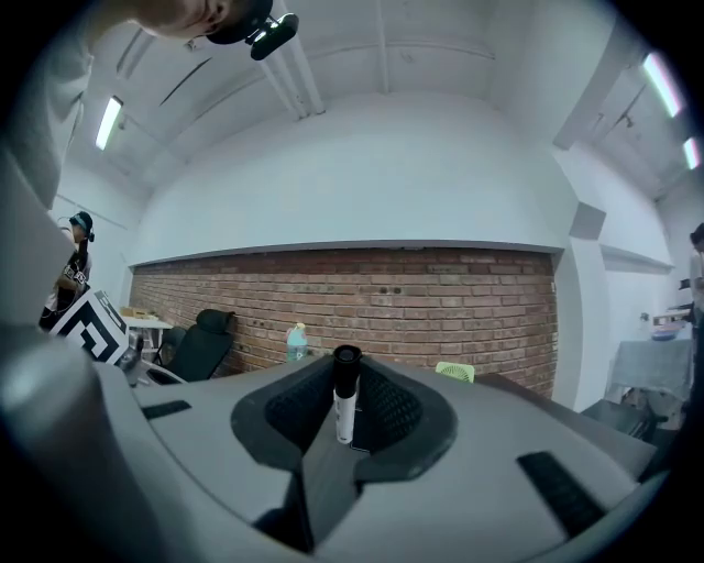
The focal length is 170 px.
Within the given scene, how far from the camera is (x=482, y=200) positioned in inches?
28.15

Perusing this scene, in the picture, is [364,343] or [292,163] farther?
[292,163]

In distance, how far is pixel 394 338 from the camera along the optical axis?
802 mm

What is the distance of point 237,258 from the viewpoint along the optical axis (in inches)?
44.26

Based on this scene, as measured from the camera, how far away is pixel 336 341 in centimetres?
85.6

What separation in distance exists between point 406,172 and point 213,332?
5.017 feet

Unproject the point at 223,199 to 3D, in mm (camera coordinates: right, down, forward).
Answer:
(-1072, -663, 1129)

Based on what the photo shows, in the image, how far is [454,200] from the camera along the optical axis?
0.747 metres

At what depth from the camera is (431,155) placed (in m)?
0.831

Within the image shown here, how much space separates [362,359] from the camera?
10.3 cm

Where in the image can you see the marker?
(345,395)

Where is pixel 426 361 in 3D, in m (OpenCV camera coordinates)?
(0.380, 0.420, 0.744)

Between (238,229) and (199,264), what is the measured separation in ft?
2.266

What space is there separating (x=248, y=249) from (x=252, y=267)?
0.513 feet

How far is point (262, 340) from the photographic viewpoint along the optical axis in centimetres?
94.2

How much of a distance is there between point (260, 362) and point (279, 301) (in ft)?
1.368

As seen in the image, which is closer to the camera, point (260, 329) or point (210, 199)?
point (260, 329)
